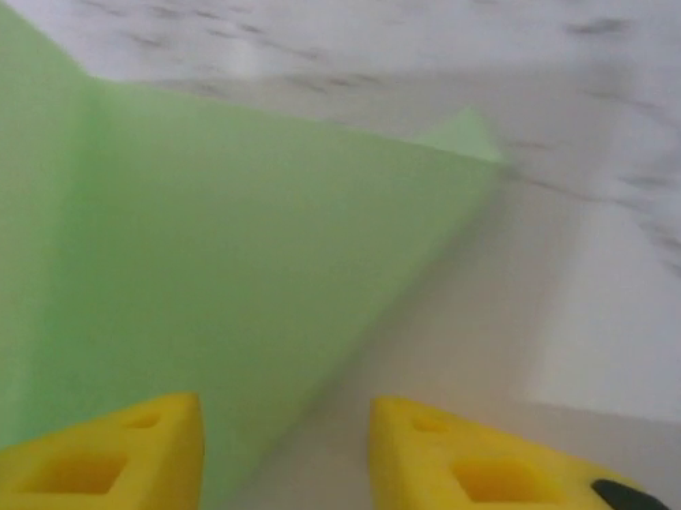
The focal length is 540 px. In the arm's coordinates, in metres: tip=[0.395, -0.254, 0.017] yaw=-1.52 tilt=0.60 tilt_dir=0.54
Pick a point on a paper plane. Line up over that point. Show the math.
Paper plane: pixel (255, 246)
Going straight down, the gripper lands at: (294, 415)
Offset right in the image ≈ -0.008 m
Offset up in the image ≈ 0.032 m
Image right, in the arm's axes = (cos(yaw), sin(yaw)) = (cos(-1.52), sin(-1.52)) = (0.051, -0.999)
Image up, in the arm's axes = (-sin(yaw), cos(yaw)) = (0.999, 0.051)
Move = offset right × image right + offset up × image up = -0.008 × (0.051, -0.999) + 0.032 × (0.999, 0.051) = (0.032, 0.010) m
Goal = tip + move = (0.395, -0.254) + (0.032, 0.010) = (0.427, -0.244) m
Length of the move = √(0.032² + 0.010²) = 0.034 m
Lined up to begin with (within 0.02 m)? 0.034 ≥ 0.02, so no
